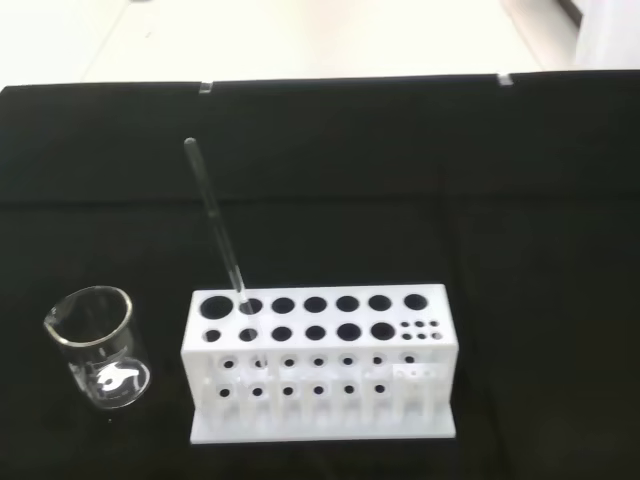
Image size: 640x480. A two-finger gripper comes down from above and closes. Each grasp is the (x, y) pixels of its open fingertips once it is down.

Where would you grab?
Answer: [[45, 360], [149, 315]]

